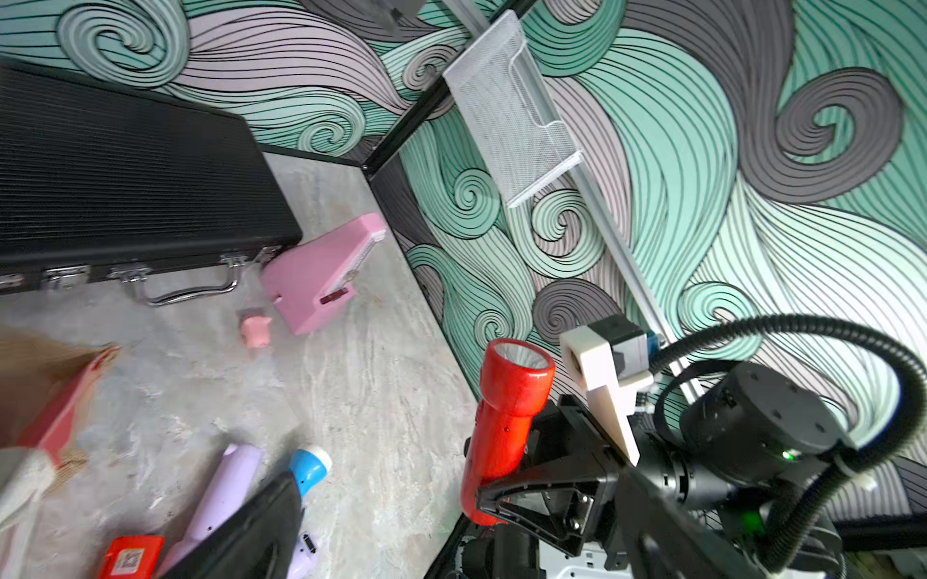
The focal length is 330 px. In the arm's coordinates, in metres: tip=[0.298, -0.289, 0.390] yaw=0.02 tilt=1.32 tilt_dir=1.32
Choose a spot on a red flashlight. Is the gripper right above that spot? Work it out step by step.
Red flashlight: pixel (516, 375)
Where the gripper would land: (147, 567)
Offset right in the image ~ 0.077 m
Offset up in the image ~ 0.072 m
Image right, in the arm's axes = (cos(yaw), sin(yaw)) = (cos(0.02), sin(0.02)) = (1.000, 0.020)
Image up, in the arm's axes = (-sin(yaw), cos(yaw)) = (-0.020, 1.000)
Move = offset right * image right + offset up * image up = 0.077 * (1.000, 0.020) + 0.072 * (-0.020, 1.000) = (0.076, 0.074) m
Target = tip + move = (0.298, -0.289) + (0.076, 0.074) = (0.374, -0.215) m
Length of the move = sqrt(0.076**2 + 0.074**2) = 0.106 m
Lined up (within 0.02 m)? 0.106 >= 0.02, so no
